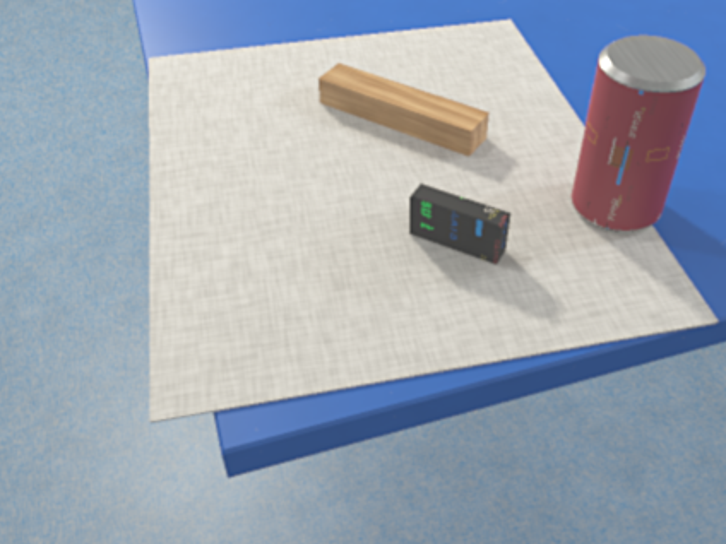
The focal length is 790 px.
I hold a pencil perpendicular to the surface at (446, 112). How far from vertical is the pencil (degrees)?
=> 1
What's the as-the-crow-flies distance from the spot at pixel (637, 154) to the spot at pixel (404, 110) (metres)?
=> 0.20
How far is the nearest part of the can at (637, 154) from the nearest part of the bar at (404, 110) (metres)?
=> 0.09
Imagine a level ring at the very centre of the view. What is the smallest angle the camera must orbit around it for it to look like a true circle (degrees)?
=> 45
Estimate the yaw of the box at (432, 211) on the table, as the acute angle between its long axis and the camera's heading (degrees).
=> 59
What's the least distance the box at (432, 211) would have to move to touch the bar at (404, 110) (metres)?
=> 0.09
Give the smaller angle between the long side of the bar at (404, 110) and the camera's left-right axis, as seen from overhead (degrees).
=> 34
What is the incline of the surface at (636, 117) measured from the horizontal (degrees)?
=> 90
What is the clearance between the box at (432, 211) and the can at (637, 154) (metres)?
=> 0.07
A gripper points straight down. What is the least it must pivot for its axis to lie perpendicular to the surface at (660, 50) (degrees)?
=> 0
